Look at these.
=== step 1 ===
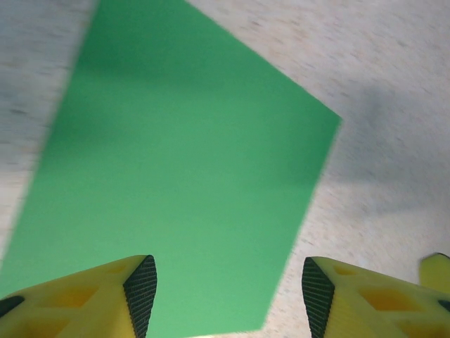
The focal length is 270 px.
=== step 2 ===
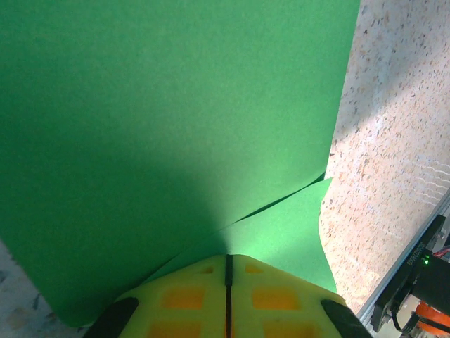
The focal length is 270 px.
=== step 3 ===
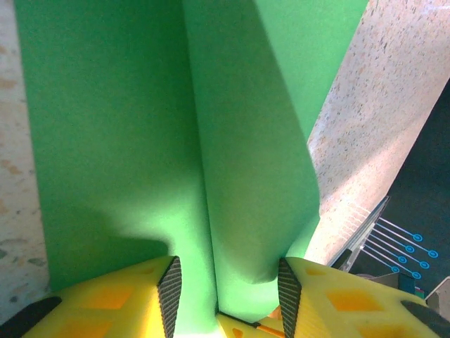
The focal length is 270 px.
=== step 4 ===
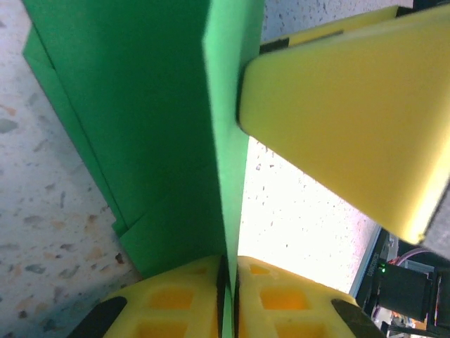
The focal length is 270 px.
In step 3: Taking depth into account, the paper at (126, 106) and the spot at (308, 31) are 5 cm apart.
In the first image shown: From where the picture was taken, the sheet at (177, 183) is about 16 cm away.
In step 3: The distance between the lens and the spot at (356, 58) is 13 cm.
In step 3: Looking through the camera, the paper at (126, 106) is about 6 cm away.
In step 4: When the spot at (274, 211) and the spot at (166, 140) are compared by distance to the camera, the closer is the spot at (166, 140).
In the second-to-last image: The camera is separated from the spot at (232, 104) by 7 cm.
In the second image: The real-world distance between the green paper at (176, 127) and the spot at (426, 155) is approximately 25 cm.
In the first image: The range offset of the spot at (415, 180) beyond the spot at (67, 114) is 22 cm.
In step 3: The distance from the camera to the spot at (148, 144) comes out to 7 cm.
